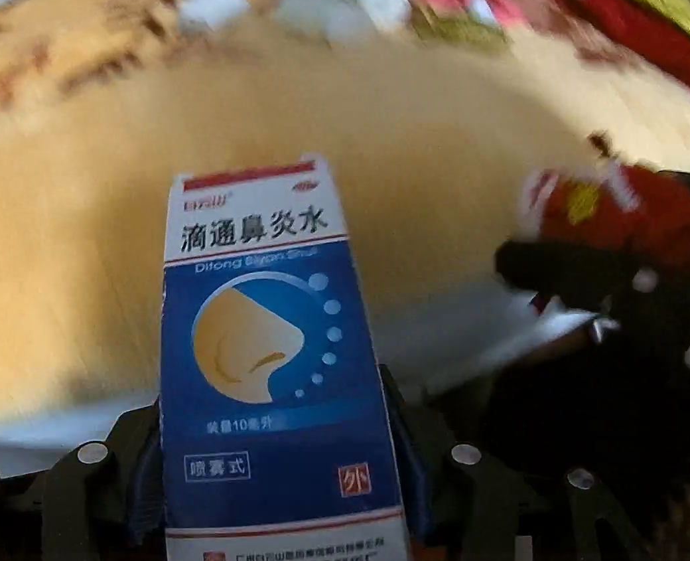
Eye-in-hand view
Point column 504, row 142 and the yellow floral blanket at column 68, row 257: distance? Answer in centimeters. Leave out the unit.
21.3
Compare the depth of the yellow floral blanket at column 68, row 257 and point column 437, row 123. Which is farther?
point column 437, row 123
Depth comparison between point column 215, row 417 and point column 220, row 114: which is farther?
point column 220, row 114
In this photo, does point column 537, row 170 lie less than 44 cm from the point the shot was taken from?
Yes
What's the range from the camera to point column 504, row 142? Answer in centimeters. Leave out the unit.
19.8
